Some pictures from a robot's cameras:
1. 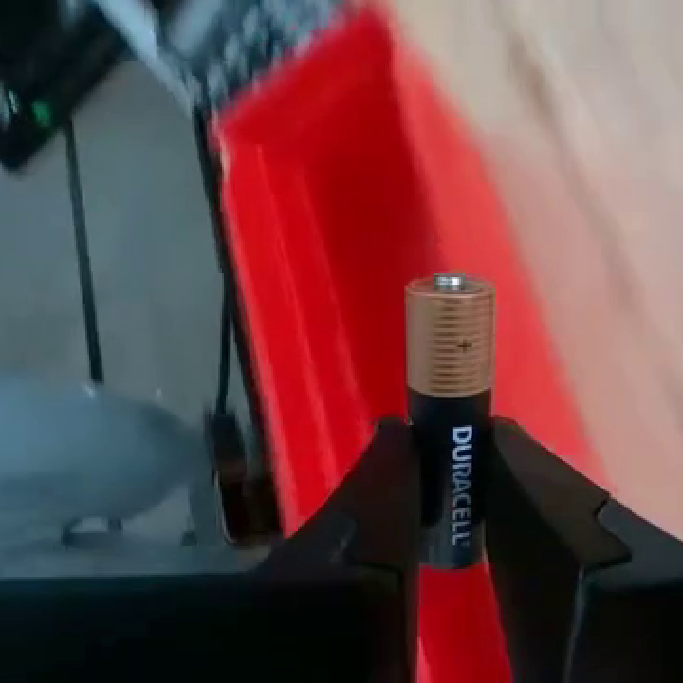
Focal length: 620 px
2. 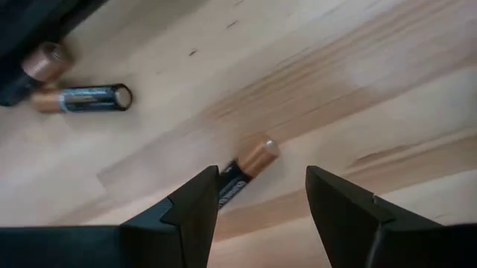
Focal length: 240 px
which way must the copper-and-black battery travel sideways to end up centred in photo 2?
Right.
